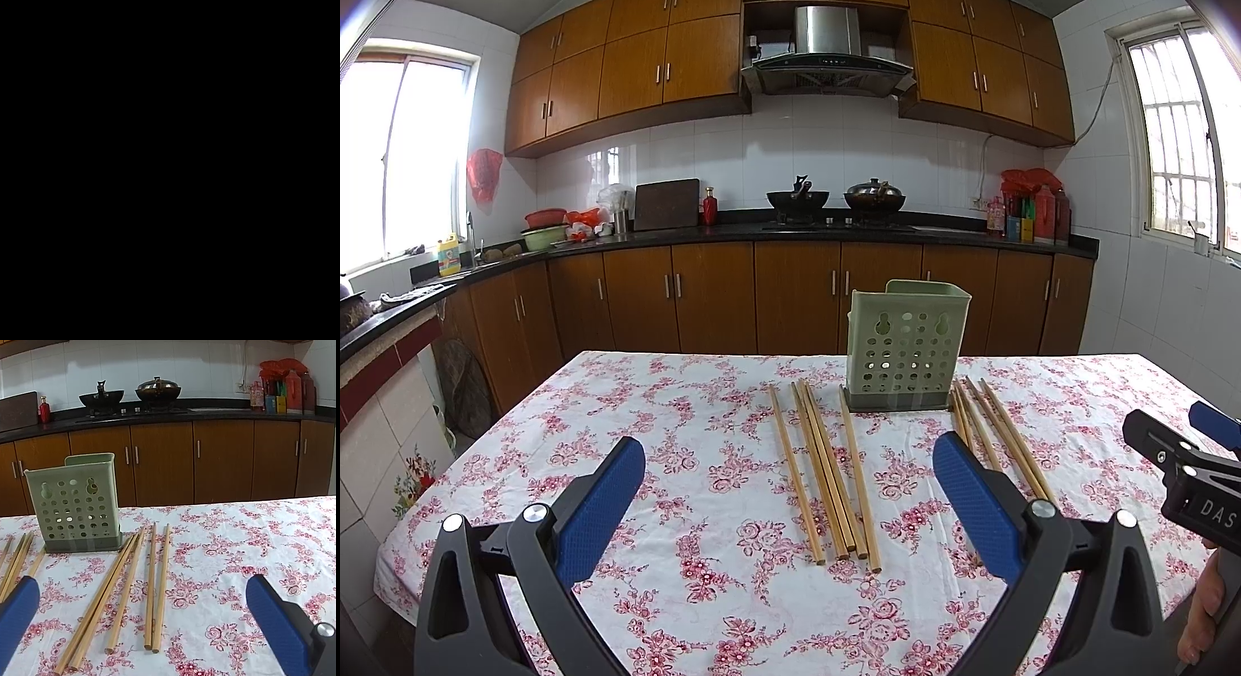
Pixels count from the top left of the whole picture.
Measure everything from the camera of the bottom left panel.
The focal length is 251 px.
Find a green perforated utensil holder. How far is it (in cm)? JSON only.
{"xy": [79, 504], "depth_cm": 35.5}
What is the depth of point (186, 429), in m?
1.427
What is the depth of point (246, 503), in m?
0.522
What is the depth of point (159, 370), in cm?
176.6
